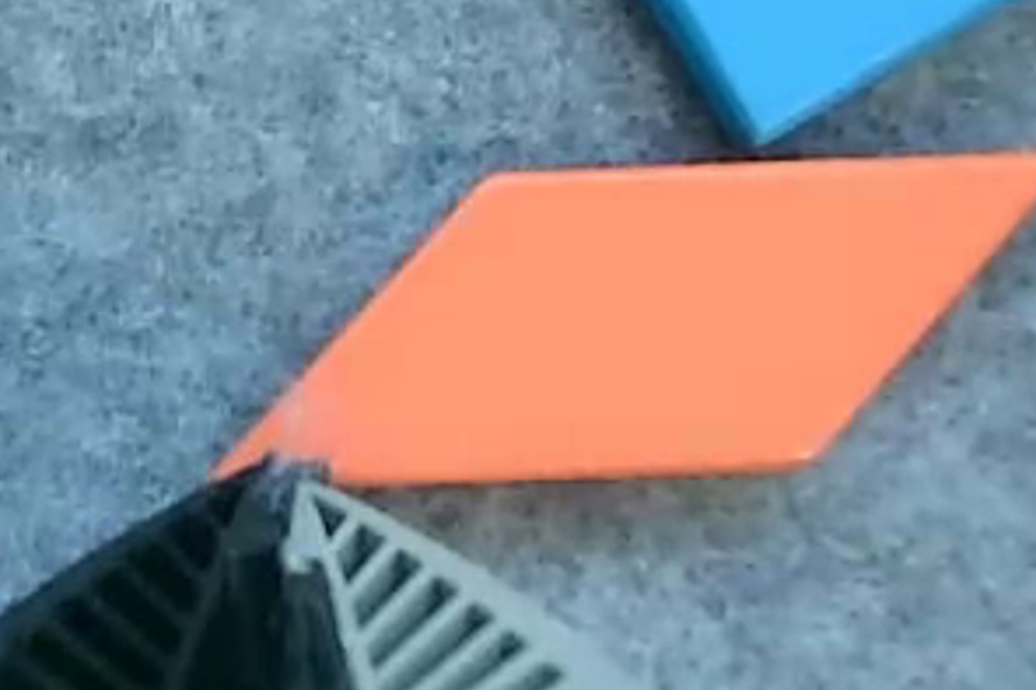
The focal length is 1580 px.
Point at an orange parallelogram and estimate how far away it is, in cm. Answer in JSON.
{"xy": [600, 323], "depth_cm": 12.7}
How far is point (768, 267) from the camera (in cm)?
12.7
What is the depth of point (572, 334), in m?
0.127
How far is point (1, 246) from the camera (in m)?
0.137
